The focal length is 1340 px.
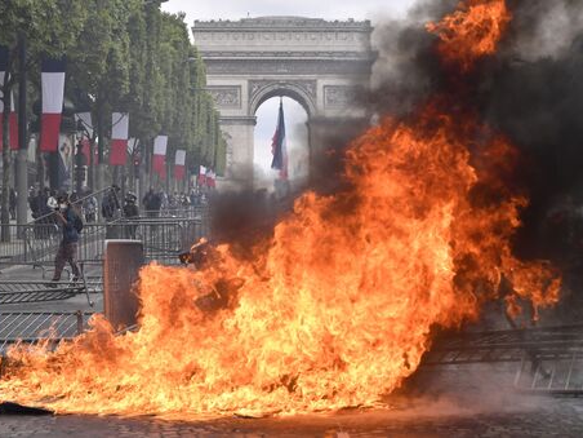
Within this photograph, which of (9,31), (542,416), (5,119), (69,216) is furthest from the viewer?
(5,119)

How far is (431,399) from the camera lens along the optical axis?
841 centimetres

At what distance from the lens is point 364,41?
1007 centimetres

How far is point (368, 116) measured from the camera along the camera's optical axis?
8.99 metres

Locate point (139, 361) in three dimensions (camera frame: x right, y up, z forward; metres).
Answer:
(-0.94, -0.88, 8.31)

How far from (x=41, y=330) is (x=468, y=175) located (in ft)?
14.0

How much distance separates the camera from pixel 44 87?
3197cm

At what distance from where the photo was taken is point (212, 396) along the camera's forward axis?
8040 mm

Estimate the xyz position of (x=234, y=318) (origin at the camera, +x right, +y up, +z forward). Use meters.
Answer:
(-0.35, -0.61, 8.21)

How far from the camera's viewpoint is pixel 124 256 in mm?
11461

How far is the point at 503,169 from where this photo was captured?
861 cm

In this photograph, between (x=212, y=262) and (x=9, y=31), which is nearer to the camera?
(x=212, y=262)

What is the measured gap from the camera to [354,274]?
8180 millimetres

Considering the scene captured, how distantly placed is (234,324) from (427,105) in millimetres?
1865

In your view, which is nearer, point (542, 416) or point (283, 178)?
point (542, 416)

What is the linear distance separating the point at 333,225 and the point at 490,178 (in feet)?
3.49

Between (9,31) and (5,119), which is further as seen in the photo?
(5,119)

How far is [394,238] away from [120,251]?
12.4 feet

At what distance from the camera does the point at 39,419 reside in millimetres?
7823

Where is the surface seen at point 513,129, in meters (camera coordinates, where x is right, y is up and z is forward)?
(1.44, 0.58, 8.74)

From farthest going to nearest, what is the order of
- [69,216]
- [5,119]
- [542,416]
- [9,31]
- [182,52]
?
[182,52], [5,119], [9,31], [69,216], [542,416]

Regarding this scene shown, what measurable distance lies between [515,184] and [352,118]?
121 cm

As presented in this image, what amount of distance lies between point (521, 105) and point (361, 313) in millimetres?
1867
